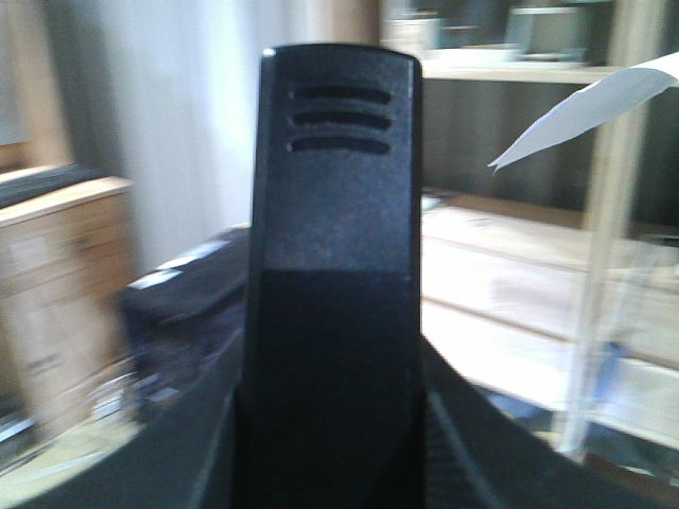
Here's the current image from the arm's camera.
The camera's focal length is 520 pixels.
Depth estimate for the spot at (371, 85), please. In mm, please.
99 mm
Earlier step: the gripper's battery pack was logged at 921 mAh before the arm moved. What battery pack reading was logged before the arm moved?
The logged reading was 921 mAh.
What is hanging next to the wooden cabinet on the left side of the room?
A pale grey-blue curtain hangs next to the cabinet.
Camera-wise, the point at pixel (333, 265) or the spot at (455, 284), which is closer?
The point at pixel (333, 265)
What distance is the spot at (449, 391) from the camera at? In mm, please.
93 mm
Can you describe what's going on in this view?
A dark, smooth object with three slots near its top stands up in the middle of the view, close to the camera. Behind it is a blurry room with a wooden cabinet on the left, a pale curtain, and light-coloured shelving on the right. A thin, pale, curved piece pokes in from the right edge.
The spot at (375, 481) — depth? In mm, please.
86 mm
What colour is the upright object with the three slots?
It is black.
